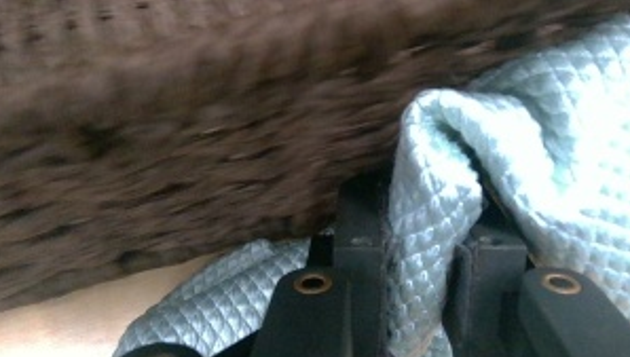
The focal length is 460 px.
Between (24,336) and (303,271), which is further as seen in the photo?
(24,336)

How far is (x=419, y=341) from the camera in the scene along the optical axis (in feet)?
0.271

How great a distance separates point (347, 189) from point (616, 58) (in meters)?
0.052

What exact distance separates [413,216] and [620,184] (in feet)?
0.116

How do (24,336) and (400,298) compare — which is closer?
(400,298)

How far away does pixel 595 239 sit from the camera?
7.4cm

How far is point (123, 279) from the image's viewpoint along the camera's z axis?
136 mm

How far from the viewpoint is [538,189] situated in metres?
0.073

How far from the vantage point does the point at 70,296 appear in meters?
0.137

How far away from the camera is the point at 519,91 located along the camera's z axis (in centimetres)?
7.5

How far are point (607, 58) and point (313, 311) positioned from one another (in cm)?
6.1

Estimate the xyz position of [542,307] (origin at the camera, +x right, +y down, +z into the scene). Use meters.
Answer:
(0.032, 0.018, 0.061)

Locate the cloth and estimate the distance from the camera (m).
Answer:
(573, 161), 0.072 m

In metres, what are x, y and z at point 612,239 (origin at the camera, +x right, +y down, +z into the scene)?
(0.051, 0.011, 0.073)

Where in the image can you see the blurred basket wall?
(182, 121)

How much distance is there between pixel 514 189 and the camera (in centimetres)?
7.4

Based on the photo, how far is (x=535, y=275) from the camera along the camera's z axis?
68 millimetres

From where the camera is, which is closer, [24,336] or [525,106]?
[525,106]
